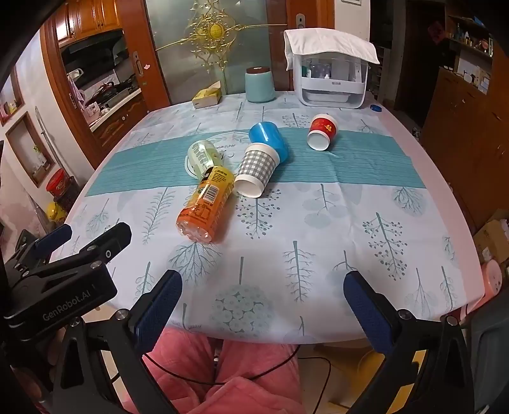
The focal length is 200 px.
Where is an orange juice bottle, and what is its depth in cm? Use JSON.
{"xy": [197, 222], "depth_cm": 28.5}
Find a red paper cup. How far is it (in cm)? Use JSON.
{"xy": [324, 125], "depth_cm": 42.1}
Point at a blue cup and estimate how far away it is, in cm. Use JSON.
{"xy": [264, 132], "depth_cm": 41.2}
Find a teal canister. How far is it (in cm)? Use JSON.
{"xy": [260, 89], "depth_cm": 63.4}
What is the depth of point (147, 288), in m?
0.28
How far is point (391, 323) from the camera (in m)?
0.06
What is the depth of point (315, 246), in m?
0.31
